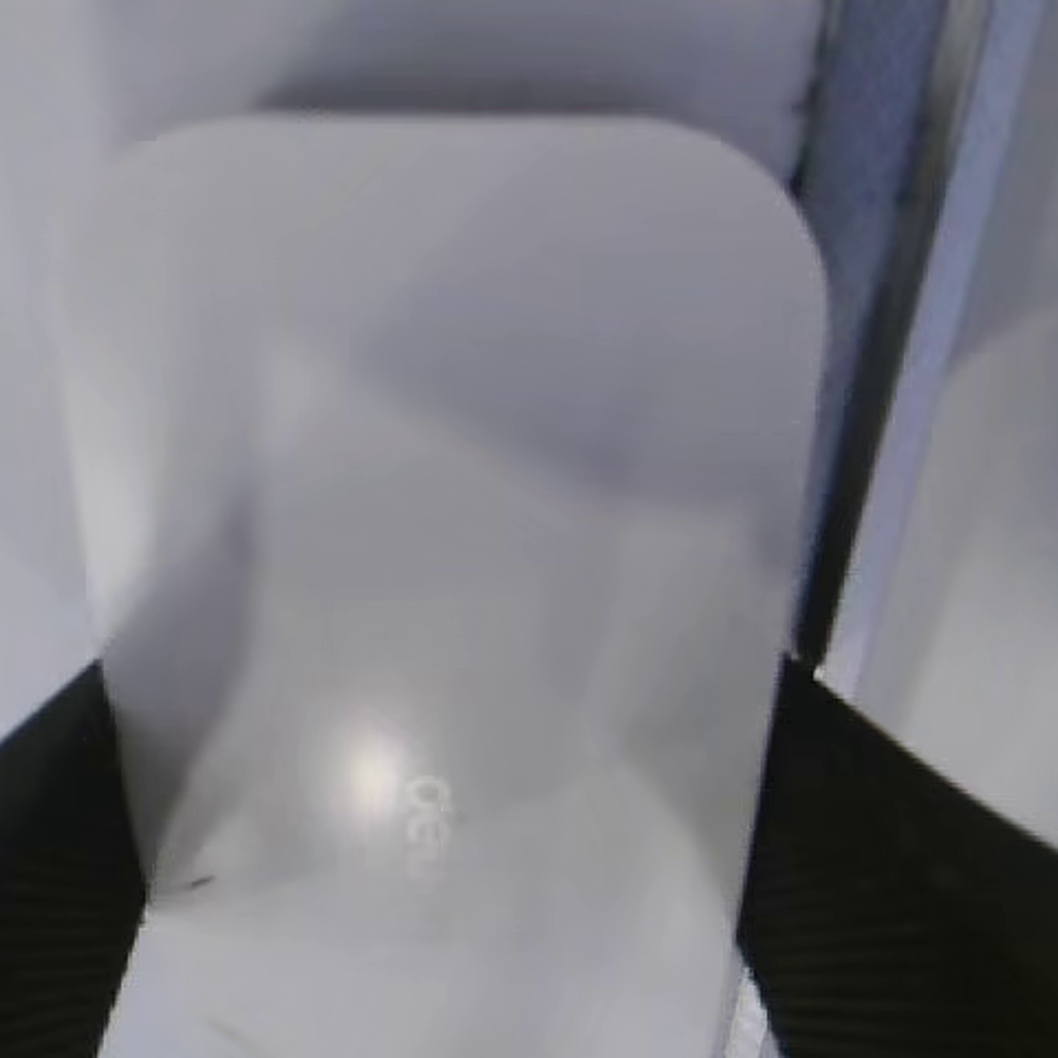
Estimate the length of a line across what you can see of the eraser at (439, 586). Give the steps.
Real size ≈ 6.1 cm
Edges: (91, 586), (794, 586)
Size in the image = 794 - 91 = 703 px
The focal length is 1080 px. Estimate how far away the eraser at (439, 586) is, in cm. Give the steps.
Depth = focal length × real size / size in the image = 1080 × 6.1 / 703 = 9.4 cm
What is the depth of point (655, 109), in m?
0.102
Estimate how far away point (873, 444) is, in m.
0.118
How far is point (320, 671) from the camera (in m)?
0.098
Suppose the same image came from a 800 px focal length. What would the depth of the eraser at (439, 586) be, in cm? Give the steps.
Depth = focal length × real size / size in the image = 800 × 6.1 / 703 = 6.9 cm
